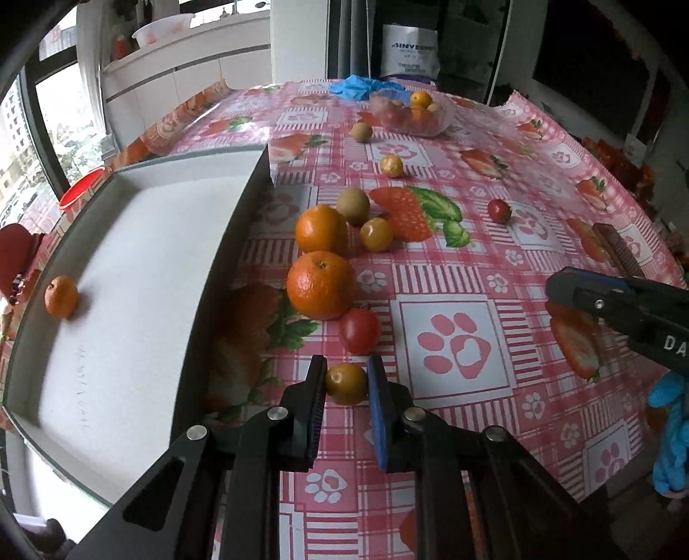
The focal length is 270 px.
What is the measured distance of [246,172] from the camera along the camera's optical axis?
0.233 metres

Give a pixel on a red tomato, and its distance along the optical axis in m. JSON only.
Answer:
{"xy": [358, 331], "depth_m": 0.134}

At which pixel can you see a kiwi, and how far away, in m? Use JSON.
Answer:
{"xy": [353, 206], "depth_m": 0.189}

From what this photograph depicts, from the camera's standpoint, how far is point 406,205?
22.3cm

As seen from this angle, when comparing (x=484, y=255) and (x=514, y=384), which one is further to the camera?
(x=484, y=255)

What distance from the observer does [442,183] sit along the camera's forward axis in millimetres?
250

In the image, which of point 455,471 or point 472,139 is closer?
point 455,471

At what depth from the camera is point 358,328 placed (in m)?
0.135

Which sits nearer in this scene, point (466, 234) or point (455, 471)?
point (455, 471)

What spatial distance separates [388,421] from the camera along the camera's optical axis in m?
0.077

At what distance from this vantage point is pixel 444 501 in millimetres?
44

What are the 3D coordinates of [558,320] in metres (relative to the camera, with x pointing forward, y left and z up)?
(0.163, -0.169, -0.021)

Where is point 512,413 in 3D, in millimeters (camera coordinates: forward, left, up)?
(126, -100, -72)

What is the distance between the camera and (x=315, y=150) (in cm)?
27.7

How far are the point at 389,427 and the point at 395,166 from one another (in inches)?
9.09

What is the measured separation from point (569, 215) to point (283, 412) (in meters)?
0.392

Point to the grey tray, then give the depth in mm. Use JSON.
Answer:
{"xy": [224, 241], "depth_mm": 148}

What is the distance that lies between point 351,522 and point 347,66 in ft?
4.827

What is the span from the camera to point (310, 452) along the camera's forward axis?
0.223 feet

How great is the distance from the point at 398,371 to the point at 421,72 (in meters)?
1.504

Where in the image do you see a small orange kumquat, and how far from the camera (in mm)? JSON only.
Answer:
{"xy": [346, 384], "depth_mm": 108}
